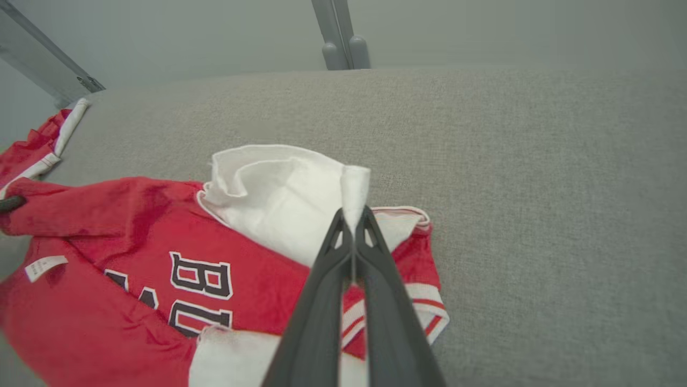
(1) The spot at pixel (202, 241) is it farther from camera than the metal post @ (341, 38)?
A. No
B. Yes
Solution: A
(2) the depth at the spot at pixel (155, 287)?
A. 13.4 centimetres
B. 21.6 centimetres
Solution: B
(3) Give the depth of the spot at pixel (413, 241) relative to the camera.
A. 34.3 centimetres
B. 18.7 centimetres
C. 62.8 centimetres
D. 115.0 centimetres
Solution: B
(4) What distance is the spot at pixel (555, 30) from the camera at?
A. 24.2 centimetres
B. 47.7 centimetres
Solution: B
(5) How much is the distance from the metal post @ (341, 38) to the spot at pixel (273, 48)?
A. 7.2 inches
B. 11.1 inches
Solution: A
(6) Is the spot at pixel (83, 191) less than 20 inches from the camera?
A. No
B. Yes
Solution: B
